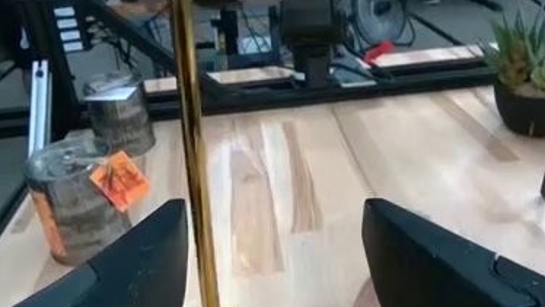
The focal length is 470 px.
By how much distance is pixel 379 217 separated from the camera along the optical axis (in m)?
0.099

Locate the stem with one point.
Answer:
(190, 104)

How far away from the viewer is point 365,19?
3333 mm

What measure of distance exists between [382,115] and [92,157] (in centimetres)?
38.2

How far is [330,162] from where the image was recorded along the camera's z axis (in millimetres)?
538

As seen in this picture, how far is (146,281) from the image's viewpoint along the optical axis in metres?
0.070

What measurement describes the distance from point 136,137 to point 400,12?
3.228m

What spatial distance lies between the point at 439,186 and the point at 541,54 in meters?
0.202

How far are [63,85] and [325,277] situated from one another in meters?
0.458

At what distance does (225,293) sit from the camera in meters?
0.372

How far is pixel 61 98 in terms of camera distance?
0.635m

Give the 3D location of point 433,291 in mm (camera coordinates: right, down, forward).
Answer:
(26, 23, 80)

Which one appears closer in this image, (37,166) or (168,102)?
(37,166)

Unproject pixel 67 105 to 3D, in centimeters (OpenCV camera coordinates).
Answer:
(-28.5, -6.7, 64.1)

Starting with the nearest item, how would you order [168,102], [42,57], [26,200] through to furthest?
[26,200], [42,57], [168,102]

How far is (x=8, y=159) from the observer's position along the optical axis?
248.1cm

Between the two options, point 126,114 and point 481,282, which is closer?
point 481,282

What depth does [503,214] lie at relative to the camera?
1.421 feet
